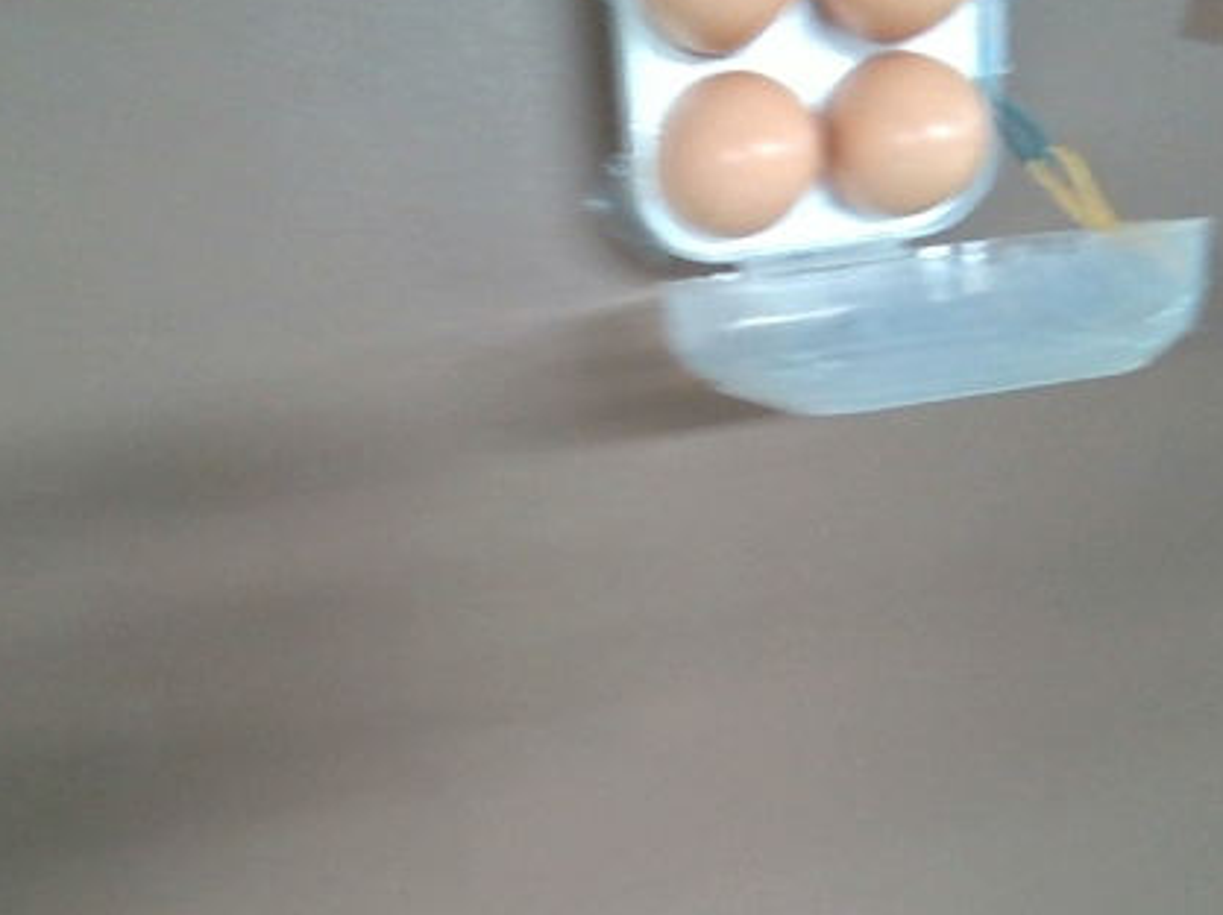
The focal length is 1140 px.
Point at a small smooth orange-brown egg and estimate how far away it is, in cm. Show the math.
Position in the image: (740, 142)
Edge pixels: (740, 71), (740, 236)
Span in the image = 236 - 71 = 165 px
Physical span ≈ 4.0 cm
Distance from the camera = focal length · physical span / span in the image = 1140 · 4.0 / 165 = 27.6 cm
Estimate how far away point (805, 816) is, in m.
0.410
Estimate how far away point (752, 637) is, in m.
0.384
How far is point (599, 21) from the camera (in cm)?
31.4
